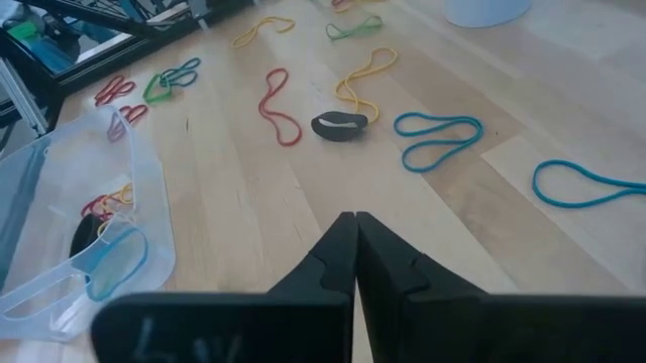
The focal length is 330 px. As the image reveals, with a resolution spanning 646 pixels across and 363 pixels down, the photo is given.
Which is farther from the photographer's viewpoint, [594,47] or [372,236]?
[594,47]

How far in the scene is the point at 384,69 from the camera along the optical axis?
0.370 meters

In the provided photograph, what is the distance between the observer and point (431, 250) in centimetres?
22.8

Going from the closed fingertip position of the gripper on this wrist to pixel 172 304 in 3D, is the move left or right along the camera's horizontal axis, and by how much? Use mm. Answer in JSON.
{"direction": "left", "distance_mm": 26}

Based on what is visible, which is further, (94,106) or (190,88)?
(94,106)

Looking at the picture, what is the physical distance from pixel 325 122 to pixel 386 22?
0.680 ft

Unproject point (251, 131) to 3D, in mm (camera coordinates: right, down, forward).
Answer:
(-79, -56, 372)

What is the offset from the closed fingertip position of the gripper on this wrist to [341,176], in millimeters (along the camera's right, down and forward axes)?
(7, -22, 183)

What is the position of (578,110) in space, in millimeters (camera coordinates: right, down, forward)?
(206, -56, 260)

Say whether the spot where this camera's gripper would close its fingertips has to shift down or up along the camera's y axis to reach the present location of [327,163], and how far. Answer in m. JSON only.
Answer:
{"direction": "up", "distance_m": 0.034}

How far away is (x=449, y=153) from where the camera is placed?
0.273m

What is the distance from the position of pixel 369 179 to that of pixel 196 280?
0.167 meters

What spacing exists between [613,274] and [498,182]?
0.281ft

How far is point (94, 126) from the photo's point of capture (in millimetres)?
490

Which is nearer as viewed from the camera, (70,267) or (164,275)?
(70,267)

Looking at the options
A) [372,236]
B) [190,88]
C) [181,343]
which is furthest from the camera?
[190,88]

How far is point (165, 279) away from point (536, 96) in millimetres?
356

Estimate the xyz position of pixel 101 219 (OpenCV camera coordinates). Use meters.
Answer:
(-0.227, 0.040, 0.335)

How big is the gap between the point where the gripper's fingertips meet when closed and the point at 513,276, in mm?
148

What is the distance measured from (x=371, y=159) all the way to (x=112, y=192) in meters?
0.302

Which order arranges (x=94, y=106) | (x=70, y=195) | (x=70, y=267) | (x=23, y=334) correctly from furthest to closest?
(x=94, y=106) → (x=70, y=195) → (x=23, y=334) → (x=70, y=267)

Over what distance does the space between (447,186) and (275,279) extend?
0.151 metres

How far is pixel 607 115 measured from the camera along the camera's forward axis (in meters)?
0.251

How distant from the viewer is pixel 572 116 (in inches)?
10.20

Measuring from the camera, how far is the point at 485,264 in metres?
0.211

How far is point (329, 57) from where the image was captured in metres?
0.420

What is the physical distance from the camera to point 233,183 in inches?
12.96
